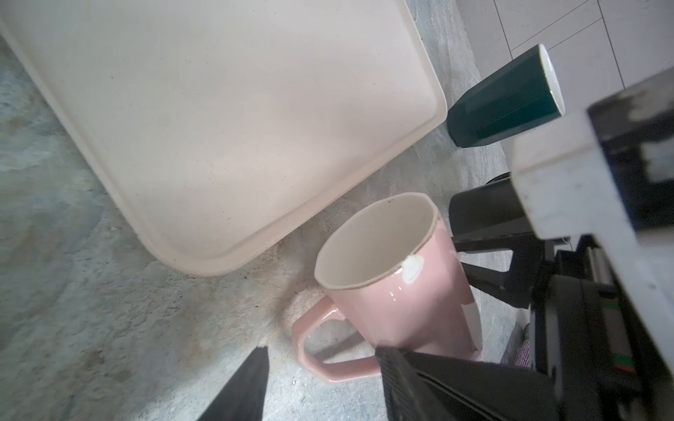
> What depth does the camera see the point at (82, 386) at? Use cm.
10
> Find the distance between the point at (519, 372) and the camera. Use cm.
10
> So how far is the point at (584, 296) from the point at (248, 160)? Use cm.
19
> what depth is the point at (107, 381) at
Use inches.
4
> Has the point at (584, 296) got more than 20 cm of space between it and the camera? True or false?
false
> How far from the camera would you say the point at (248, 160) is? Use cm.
15
